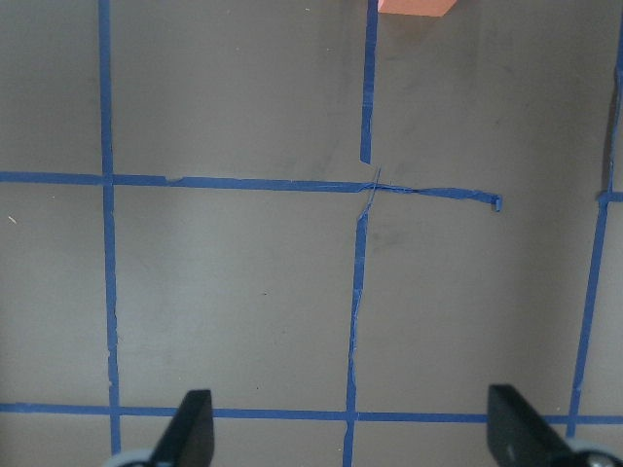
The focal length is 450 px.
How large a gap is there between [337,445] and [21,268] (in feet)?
1.218

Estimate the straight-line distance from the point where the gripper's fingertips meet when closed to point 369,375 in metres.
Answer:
0.329

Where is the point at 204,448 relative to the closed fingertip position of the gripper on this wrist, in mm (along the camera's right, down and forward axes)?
(-44, 7, -24)

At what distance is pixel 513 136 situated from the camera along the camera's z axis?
43.5 cm

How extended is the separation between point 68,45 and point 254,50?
0.169 m

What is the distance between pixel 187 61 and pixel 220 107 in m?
0.050

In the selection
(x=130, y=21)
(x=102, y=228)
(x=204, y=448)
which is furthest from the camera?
(x=102, y=228)

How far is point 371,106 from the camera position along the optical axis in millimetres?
428

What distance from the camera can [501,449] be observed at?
0.440 ft

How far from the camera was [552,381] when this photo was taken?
0.478 metres

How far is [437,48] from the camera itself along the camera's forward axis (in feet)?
1.378

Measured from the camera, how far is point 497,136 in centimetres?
43.5

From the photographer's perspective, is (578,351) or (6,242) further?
(578,351)

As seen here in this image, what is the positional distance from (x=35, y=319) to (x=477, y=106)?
485 mm

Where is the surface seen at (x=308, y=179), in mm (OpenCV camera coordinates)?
(-5, -52, 438)

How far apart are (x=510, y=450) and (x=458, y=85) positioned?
14.49 inches

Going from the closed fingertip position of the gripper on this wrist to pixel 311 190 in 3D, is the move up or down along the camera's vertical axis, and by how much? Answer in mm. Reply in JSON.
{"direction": "up", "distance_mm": 100}

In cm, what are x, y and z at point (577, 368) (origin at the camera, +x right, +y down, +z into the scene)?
(27.9, 14.2, 47.6)

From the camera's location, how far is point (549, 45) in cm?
42.1

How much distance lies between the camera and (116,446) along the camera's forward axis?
48.3cm

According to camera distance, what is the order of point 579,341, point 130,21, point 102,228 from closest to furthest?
point 130,21 → point 102,228 → point 579,341

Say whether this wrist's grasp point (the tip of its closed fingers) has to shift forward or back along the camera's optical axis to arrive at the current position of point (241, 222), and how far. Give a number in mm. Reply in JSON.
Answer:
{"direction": "forward", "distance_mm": 284}

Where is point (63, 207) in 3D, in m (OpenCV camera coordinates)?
(-0.242, -0.025, 0.437)

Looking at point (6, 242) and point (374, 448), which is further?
point (374, 448)

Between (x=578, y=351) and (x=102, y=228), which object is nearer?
(x=102, y=228)

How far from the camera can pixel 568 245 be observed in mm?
454

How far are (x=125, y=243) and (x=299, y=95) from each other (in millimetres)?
222
